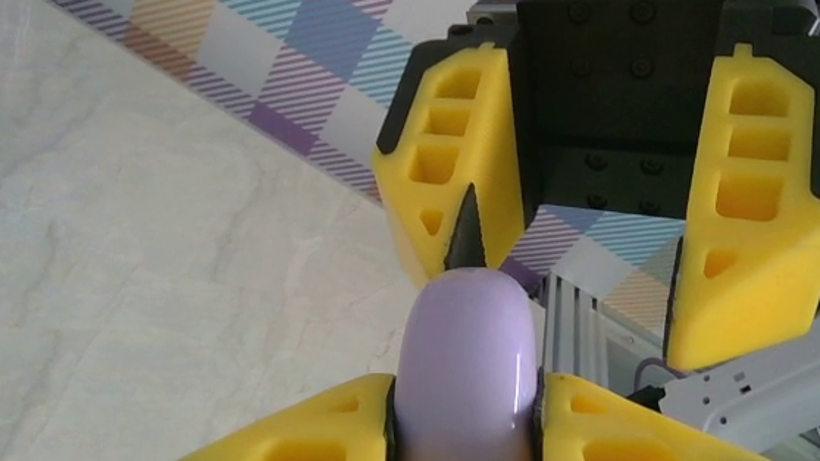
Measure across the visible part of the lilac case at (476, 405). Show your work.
True size ≈ 1.9 cm
Endpoints: (393, 405), (534, 405)
Apparent size = 534 - 393 = 141 px
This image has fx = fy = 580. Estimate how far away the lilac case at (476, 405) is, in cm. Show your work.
Distance = focal length * true size / apparent size = 580 * 1.9 / 141 = 7.8 cm
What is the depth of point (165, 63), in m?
0.718
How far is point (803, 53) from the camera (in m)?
0.116
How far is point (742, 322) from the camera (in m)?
0.100
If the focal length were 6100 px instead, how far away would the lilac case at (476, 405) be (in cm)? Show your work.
Distance = focal length * true size / apparent size = 6100 * 1.9 / 141 = 82.2 cm
